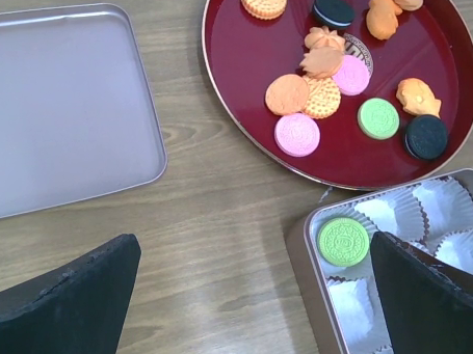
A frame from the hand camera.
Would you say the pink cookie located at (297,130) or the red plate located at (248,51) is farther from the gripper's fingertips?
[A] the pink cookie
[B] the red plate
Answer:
B
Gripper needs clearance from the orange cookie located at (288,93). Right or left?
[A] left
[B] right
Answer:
A
